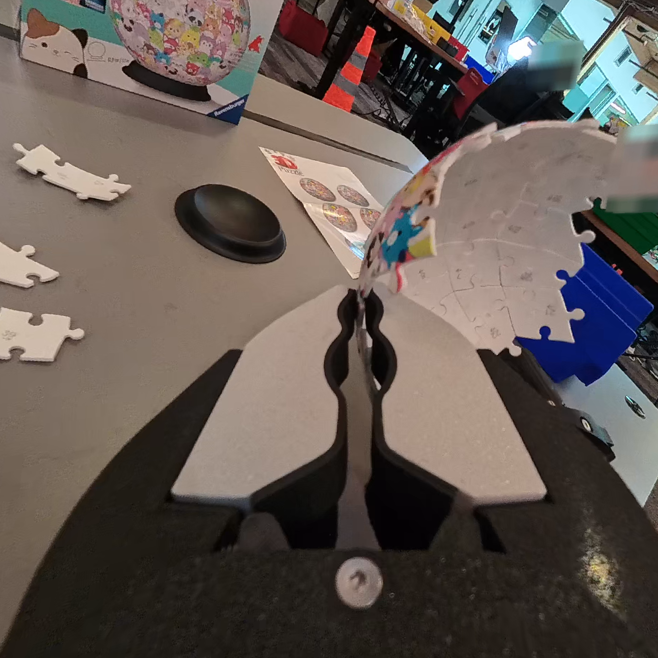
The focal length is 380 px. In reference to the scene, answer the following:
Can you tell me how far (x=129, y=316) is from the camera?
0.228 metres

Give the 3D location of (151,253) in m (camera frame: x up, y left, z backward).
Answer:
(0.051, 0.115, -0.266)

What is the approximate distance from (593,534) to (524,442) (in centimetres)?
1.7

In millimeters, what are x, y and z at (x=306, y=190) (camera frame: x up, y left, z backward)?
(160, 22, -433)

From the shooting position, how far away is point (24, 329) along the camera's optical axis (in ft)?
0.642

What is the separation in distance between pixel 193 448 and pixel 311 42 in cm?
489.2

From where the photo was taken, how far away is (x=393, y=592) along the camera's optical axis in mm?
49

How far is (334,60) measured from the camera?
8.154 feet

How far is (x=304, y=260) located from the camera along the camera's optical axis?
1.125ft

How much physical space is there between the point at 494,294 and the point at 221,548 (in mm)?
169

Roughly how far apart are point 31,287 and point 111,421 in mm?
86

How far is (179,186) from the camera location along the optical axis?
327 mm

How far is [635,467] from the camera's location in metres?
0.395

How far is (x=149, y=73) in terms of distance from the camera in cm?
37.8

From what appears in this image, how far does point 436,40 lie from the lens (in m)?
2.725

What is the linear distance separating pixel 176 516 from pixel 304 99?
28.41 inches

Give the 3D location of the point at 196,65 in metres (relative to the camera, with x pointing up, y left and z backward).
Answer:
(0.264, 0.128, -0.386)

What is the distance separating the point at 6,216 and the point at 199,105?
0.853ft
